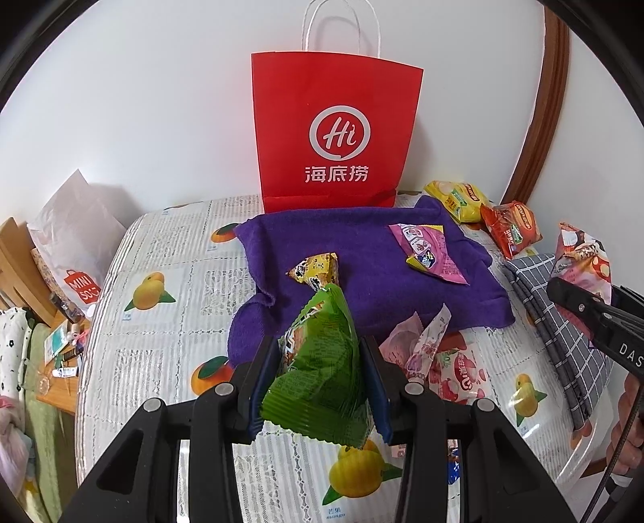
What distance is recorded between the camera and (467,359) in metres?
0.23

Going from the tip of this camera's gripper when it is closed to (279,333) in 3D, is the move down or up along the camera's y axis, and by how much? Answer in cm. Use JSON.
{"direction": "down", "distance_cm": 2.3}

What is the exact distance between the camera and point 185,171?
0.39 meters

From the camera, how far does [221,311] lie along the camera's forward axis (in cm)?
28.8

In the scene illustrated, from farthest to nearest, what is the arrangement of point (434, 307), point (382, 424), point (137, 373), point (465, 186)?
1. point (465, 186)
2. point (434, 307)
3. point (137, 373)
4. point (382, 424)

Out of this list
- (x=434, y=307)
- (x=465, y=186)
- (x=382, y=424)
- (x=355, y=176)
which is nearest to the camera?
(x=382, y=424)

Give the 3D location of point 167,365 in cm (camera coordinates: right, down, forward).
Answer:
(-17.4, 9.9, 23.5)

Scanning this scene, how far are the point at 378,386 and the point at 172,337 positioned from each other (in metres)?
0.27

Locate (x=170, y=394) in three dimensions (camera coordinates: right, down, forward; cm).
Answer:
(-16.2, 12.5, 21.4)

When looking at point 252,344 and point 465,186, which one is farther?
point 465,186

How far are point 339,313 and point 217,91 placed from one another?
415 mm

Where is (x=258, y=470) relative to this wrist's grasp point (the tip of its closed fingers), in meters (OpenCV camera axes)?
(-0.056, 0.145, 0.047)

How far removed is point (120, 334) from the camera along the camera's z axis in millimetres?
248

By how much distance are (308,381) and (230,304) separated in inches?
9.40

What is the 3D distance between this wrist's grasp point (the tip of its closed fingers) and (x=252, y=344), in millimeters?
121

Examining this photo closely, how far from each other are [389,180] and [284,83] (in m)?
0.22

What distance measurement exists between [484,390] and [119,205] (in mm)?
704

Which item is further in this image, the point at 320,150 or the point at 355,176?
the point at 355,176

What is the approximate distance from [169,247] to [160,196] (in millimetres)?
152

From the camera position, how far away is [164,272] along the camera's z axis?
0.32m

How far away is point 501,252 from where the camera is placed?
38.9 cm

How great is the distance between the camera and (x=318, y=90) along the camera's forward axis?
240 millimetres

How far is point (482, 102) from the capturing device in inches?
13.91

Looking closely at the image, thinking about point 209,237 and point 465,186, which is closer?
point 209,237

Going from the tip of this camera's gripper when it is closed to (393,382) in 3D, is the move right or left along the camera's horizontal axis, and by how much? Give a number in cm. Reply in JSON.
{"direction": "right", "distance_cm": 2.6}

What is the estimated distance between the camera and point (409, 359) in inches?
9.27

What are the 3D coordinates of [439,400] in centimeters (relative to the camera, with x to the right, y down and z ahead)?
(3.9, 3.9, 6.6)
